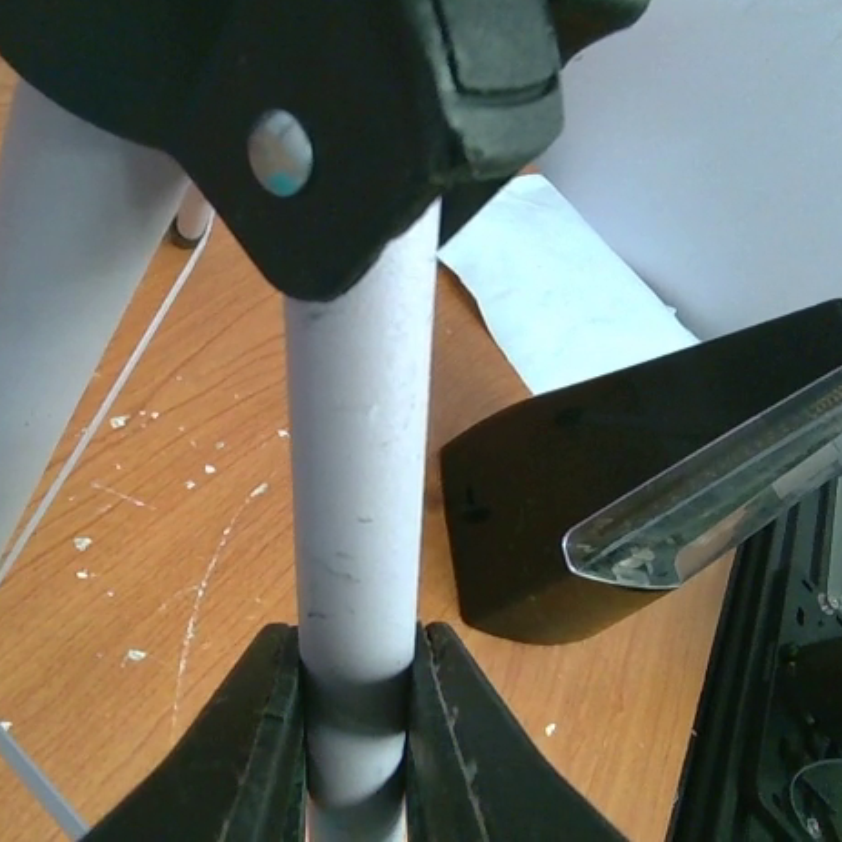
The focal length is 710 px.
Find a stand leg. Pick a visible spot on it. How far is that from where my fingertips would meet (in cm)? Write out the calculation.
Where the fingertips would meet: at (355, 668), depth ≈ 9.5 cm
Stand leg: at (360, 346), depth ≈ 6.1 cm
Ahead = object depth − fingertip depth = 6.1 − 9.5 = -3.4 cm
Right of the fingertips ≈ 0.0 cm
Down from the fingertips ≈ -4.0 cm
Total distance = √(ahead² + right² + down²) = √((-3.4)² + 0.0² + (-4.0)²) = 5.2 cm
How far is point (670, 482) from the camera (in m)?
0.284
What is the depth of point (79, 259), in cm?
9.2
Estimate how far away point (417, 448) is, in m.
0.068
